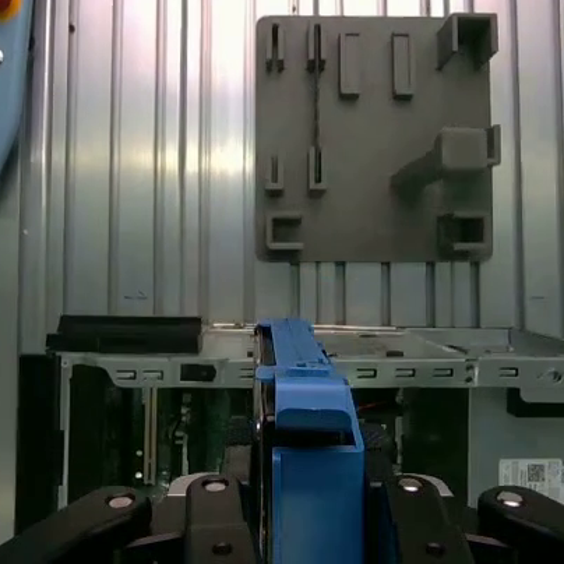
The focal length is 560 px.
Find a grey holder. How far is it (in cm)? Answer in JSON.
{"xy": [379, 141], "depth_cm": 48.4}
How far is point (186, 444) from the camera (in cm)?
40.1
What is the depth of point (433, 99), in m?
0.48
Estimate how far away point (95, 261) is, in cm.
48.6
